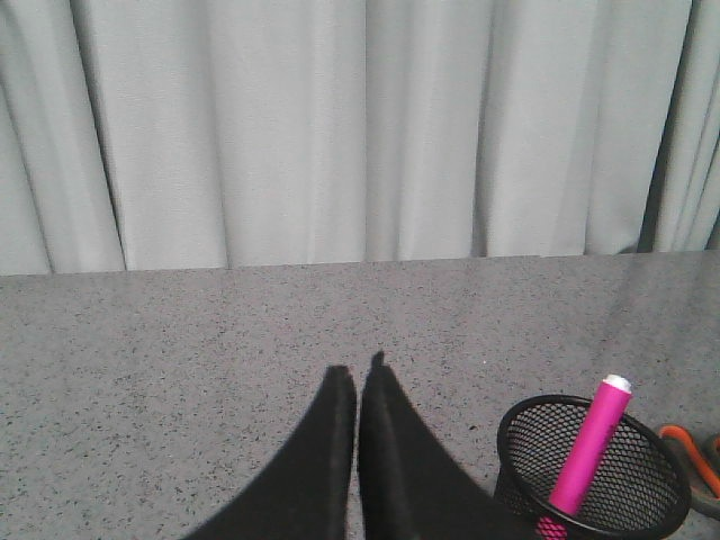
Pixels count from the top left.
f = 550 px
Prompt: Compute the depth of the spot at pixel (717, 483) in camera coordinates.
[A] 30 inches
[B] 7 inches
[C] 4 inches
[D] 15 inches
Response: [D]

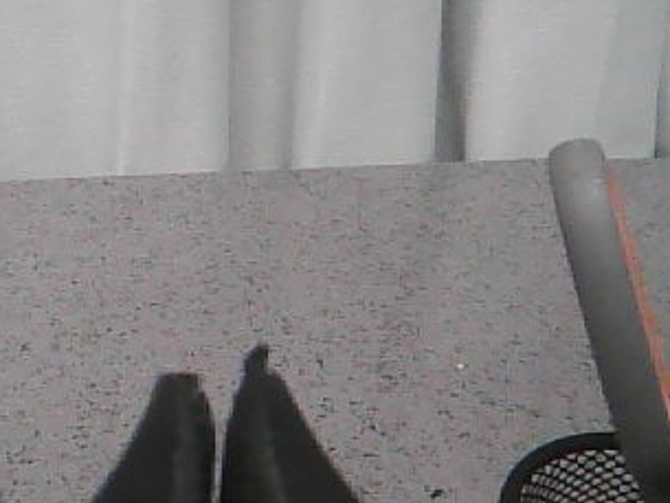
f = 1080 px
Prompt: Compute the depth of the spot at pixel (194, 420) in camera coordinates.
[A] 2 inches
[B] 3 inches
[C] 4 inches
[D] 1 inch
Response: [C]

